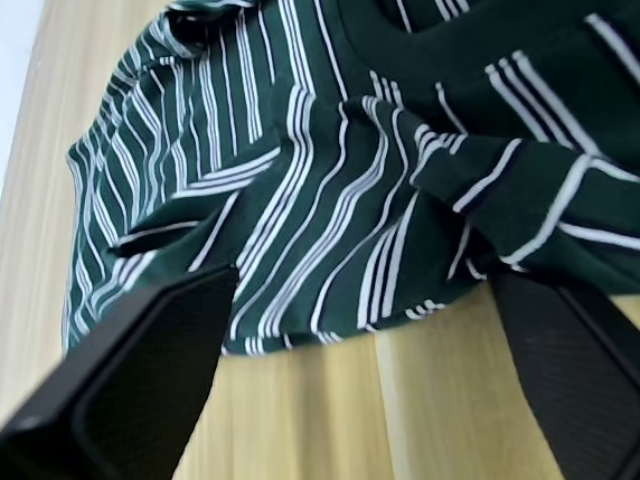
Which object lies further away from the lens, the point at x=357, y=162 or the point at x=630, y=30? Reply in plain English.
I think the point at x=357, y=162.
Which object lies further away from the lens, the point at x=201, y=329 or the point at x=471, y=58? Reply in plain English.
I think the point at x=471, y=58.
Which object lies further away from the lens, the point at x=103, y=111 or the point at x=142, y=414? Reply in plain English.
I think the point at x=103, y=111.
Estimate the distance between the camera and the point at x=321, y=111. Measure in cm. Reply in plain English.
That's 14.8 centimetres.
